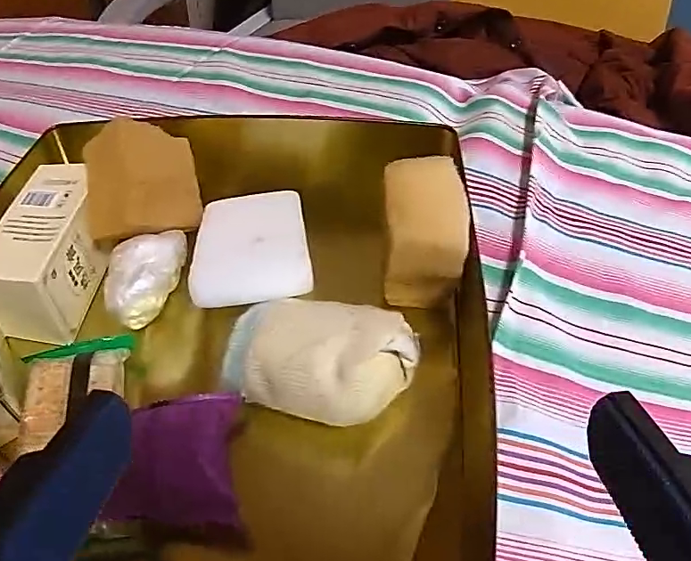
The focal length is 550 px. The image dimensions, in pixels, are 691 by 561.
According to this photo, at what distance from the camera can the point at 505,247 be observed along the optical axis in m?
0.312

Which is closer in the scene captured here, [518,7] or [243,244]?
[243,244]

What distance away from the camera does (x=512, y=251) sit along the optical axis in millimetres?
307

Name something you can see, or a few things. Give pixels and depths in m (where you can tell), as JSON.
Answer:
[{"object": "purple fabric pouch", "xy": [181, 464], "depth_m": 0.192}, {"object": "gold metal tray", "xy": [473, 410]}]

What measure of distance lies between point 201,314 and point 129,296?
0.148ft

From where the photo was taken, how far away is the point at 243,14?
112.2 cm

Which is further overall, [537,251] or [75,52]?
[75,52]

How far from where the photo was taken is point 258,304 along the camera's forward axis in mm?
245

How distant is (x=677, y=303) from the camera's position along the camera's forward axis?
290 mm

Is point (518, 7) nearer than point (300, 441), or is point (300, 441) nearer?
point (300, 441)

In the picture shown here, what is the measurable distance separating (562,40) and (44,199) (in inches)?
29.94

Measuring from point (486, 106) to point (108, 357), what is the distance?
331 mm

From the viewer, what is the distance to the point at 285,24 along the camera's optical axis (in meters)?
1.002

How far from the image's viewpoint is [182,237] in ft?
0.927

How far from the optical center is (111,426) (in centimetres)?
9.9

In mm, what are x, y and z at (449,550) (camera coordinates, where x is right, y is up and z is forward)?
(41, -110, 201)

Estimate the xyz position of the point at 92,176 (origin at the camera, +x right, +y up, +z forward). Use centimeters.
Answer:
(-13.8, 5.4, 27.2)

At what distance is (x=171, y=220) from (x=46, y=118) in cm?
25.3
